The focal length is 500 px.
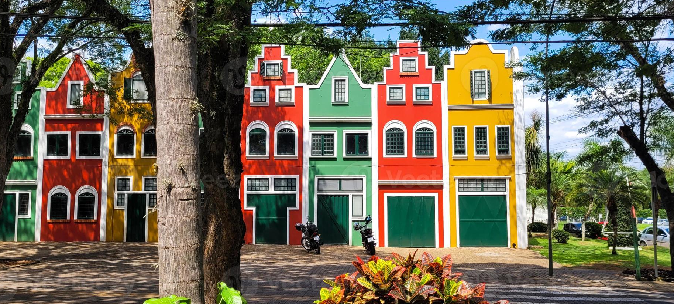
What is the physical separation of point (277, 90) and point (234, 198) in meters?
16.4

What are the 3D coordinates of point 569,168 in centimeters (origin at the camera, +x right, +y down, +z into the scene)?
(1527, 108, 3281)

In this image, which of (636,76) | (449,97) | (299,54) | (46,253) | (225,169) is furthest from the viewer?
(299,54)

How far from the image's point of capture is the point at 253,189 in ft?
73.5

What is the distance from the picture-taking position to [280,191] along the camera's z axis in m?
22.3

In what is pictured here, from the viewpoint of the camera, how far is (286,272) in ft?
46.1

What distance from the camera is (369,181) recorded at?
72.6ft

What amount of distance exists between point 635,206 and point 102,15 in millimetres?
27906

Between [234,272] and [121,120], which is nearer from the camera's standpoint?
[234,272]

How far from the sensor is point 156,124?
12.0ft

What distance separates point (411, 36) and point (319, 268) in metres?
7.56

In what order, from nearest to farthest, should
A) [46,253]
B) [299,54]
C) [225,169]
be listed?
[225,169] < [46,253] < [299,54]

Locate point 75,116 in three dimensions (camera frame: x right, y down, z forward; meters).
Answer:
(-12.08, -1.63, 23.23)

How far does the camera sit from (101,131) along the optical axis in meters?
23.2

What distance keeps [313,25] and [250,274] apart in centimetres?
820

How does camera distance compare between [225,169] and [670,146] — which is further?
[670,146]

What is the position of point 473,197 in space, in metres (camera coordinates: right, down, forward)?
(5.90, 1.98, 21.66)

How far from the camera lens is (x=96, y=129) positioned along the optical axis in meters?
23.3

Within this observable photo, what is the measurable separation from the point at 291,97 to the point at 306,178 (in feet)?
12.3

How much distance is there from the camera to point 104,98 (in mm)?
22539

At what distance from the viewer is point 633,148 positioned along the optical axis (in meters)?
14.2

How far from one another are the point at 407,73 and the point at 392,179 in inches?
189

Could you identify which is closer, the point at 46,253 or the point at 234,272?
the point at 234,272
